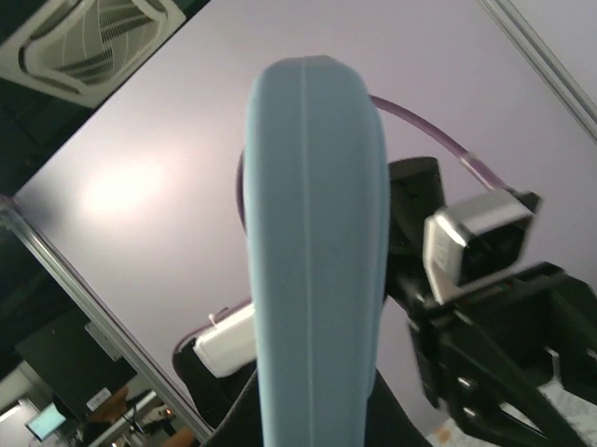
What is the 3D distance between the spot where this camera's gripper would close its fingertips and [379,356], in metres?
0.80

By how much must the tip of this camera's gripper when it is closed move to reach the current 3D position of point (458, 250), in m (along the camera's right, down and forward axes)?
(0.077, -0.021, 0.109)

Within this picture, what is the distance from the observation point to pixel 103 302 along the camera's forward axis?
2.877ft

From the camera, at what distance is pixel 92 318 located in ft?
2.84

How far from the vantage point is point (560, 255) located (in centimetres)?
78.8

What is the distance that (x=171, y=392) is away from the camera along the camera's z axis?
0.249ft

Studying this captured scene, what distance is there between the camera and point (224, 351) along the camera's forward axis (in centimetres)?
44.3

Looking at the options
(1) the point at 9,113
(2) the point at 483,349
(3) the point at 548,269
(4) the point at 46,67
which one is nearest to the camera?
(2) the point at 483,349

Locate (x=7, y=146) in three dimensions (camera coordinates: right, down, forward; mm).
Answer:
(-2079, -550, 2924)

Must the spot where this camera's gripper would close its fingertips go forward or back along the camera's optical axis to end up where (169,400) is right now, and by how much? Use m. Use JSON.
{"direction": "back", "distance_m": 0.020}

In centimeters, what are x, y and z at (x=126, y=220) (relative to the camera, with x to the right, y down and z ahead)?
(-36.3, -0.7, 85.7)

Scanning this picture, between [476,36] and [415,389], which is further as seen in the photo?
[415,389]

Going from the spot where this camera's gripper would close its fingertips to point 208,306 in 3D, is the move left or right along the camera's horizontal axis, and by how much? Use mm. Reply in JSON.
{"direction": "left", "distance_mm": 196}

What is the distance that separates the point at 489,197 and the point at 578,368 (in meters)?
0.11

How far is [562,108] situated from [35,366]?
4.103 ft

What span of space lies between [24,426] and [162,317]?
374.5cm

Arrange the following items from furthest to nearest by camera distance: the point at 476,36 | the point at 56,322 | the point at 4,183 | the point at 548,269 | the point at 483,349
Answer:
the point at 4,183, the point at 56,322, the point at 476,36, the point at 548,269, the point at 483,349

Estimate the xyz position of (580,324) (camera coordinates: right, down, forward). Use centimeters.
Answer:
(14.5, 5.2, 19.9)

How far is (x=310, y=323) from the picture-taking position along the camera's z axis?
0.192 feet

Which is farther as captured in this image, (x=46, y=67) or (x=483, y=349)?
(x=46, y=67)

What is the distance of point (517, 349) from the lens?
0.23 metres

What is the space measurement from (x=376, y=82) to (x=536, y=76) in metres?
0.32

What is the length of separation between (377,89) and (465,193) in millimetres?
273

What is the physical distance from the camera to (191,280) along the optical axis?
0.86 metres

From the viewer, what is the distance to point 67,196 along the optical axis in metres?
0.86

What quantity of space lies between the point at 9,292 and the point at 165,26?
2.85m

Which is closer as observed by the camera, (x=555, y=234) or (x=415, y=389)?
(x=555, y=234)
